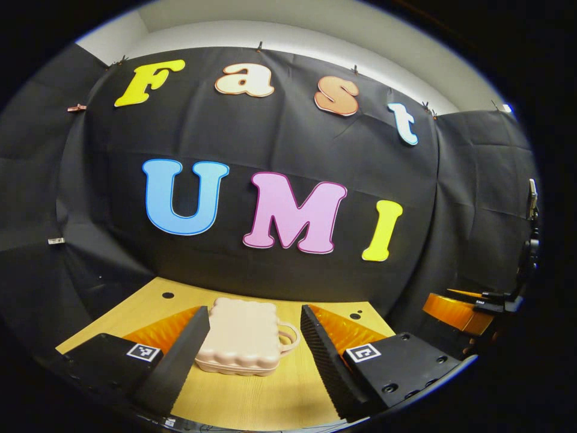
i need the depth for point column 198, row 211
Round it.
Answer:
25 in
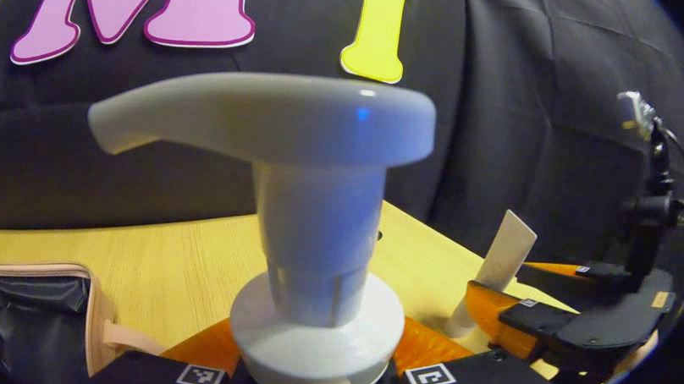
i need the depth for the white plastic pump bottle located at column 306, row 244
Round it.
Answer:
2 in
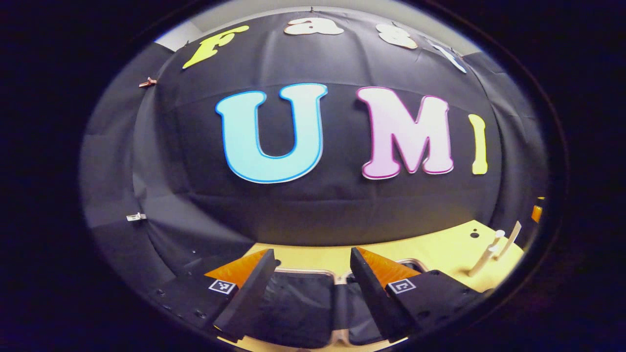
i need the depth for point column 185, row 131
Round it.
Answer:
16 in
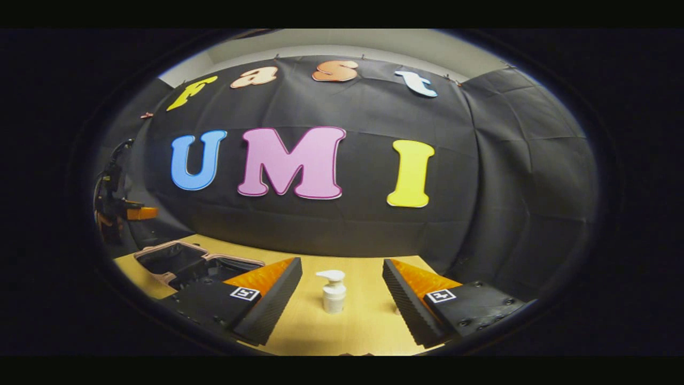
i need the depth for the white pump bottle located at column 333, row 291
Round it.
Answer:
11 in
